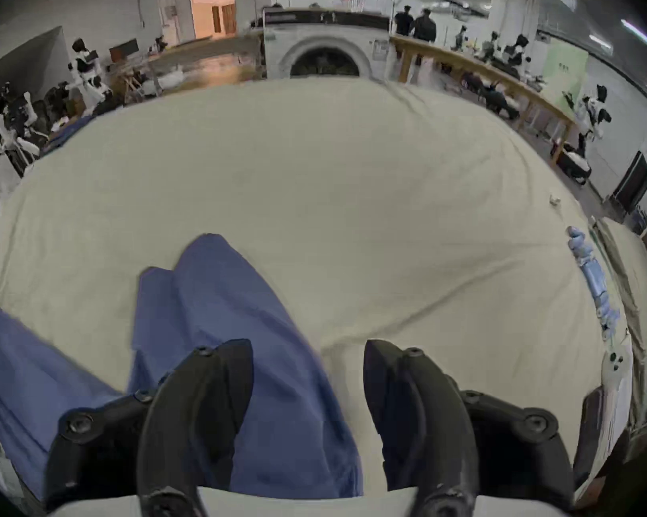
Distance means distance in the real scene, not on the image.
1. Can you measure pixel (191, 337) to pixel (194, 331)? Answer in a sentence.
Measured in 3D, the distance from pixel (191, 337) to pixel (194, 331) is 7 millimetres.
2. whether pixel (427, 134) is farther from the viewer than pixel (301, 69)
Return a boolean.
False
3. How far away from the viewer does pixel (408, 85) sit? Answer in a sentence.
In this image, the depth of pixel (408, 85) is roughly 559 millimetres.
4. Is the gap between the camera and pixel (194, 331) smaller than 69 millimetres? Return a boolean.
False
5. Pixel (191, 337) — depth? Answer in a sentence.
The estimated depth of pixel (191, 337) from the camera is 167 millimetres.
